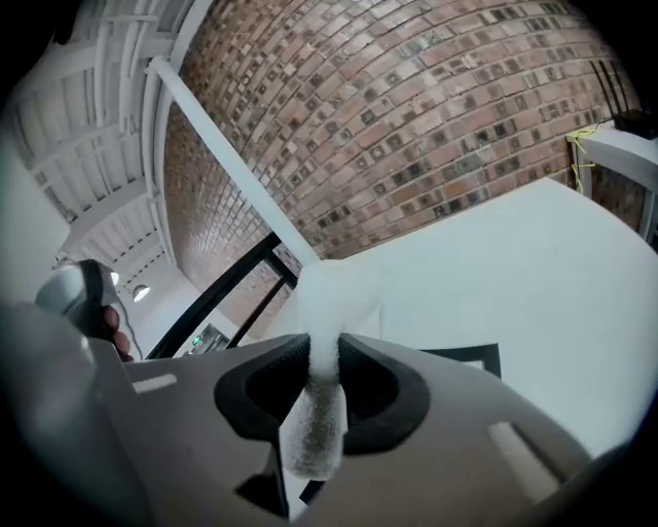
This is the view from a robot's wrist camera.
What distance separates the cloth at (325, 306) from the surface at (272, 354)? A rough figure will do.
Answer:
5 centimetres.
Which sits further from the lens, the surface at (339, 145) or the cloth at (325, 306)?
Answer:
The surface at (339, 145).
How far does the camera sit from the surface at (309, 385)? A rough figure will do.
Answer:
10 centimetres.
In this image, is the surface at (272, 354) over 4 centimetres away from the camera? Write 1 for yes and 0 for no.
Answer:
1
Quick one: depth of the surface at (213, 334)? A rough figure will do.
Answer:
336 centimetres.
